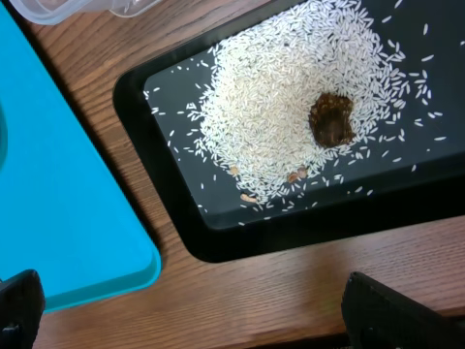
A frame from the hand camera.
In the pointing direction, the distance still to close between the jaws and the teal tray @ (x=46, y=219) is 250mm.
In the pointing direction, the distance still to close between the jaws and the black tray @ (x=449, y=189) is 152mm.
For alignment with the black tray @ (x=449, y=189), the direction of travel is right.
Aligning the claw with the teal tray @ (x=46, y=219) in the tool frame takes 178mm left and 138mm down.
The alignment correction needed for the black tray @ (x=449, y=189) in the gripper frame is 206mm right and 45mm down.
